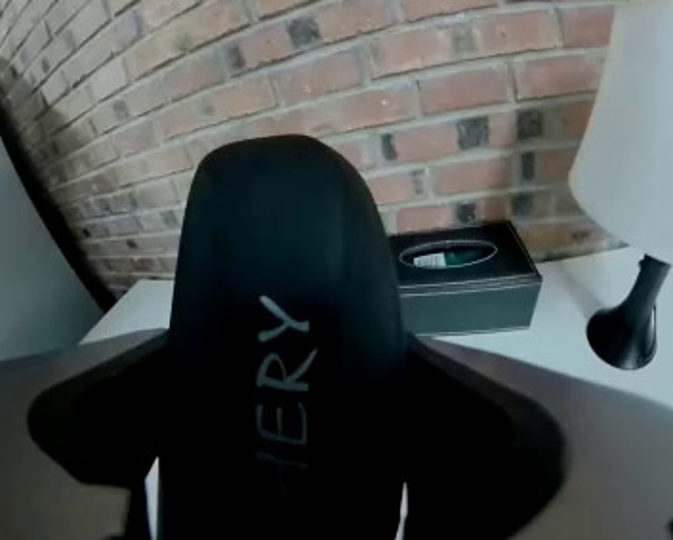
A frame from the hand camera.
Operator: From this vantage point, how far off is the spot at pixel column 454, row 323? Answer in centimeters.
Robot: 38.0
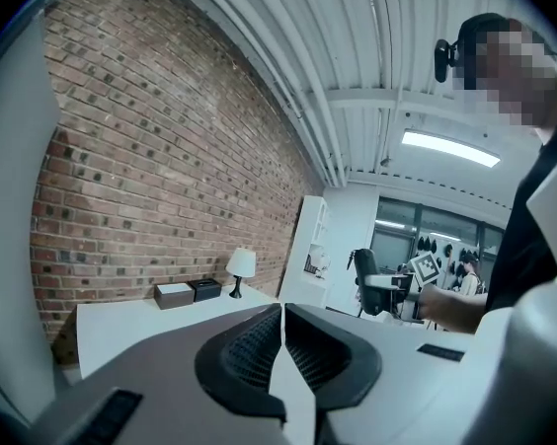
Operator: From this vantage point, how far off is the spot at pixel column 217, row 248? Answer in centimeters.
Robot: 105.1
